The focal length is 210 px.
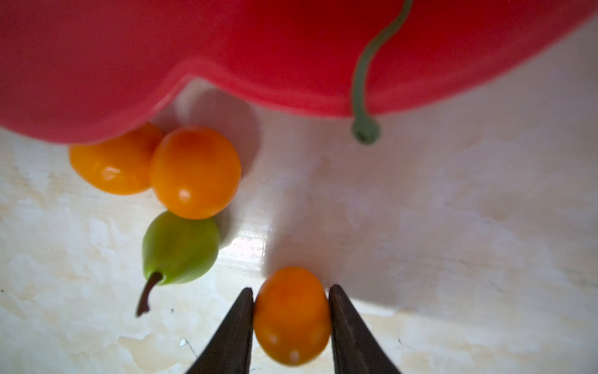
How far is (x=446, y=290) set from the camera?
91 mm

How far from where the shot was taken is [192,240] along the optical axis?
0.276ft

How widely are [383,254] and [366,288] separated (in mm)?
18

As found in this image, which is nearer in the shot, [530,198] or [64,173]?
[530,198]

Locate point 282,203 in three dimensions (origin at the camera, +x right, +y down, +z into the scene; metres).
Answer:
(-0.004, 0.011, 0.096)

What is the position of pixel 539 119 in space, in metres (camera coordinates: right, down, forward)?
(0.086, -0.019, 0.072)

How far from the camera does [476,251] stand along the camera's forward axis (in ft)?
0.279

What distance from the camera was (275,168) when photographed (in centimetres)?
9.3

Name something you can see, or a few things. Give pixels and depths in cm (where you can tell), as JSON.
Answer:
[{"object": "stem", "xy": [358, 81]}, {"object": "table", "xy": [453, 259], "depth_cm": 8.7}, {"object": "orange ball", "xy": [291, 318], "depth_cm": 7.7}, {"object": "green pear", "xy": [179, 249], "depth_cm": 8.0}]

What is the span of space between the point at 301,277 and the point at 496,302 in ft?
0.271

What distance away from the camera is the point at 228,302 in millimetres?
114

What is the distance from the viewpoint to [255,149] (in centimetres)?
9.3

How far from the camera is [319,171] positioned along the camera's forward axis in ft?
0.295

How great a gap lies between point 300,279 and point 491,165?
0.083 meters

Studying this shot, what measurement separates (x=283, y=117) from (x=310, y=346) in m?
0.083

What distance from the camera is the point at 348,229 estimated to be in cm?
9.3

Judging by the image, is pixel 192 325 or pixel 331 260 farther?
pixel 192 325

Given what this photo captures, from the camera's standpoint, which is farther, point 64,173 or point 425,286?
point 64,173
